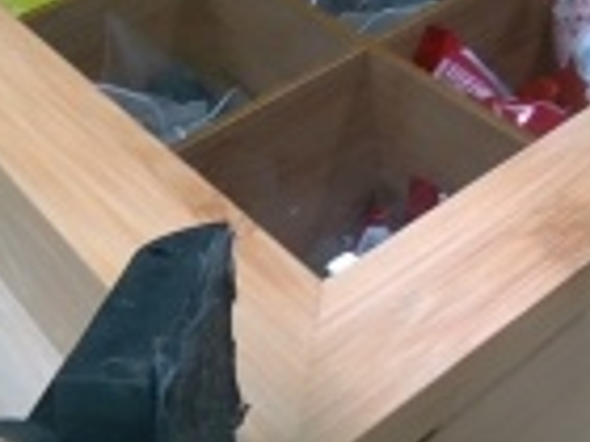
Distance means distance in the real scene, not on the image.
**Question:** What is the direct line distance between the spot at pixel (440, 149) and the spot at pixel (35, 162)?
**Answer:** 8.2 cm

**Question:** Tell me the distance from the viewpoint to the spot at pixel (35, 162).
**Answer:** 15.9 cm

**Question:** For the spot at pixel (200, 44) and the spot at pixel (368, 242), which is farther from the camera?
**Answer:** The spot at pixel (200, 44)

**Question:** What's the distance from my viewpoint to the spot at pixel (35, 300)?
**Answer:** 23.1 cm

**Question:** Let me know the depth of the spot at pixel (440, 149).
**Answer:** 19.2 cm

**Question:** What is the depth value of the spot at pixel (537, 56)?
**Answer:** 23.1 cm

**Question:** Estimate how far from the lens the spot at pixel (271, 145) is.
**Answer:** 19.2 cm

